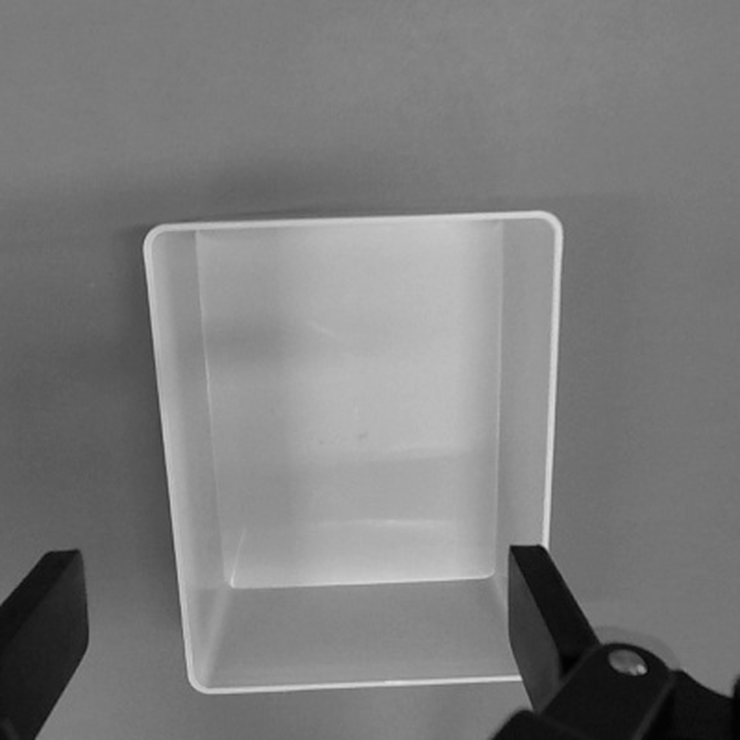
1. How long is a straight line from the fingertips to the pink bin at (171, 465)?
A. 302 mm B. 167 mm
A
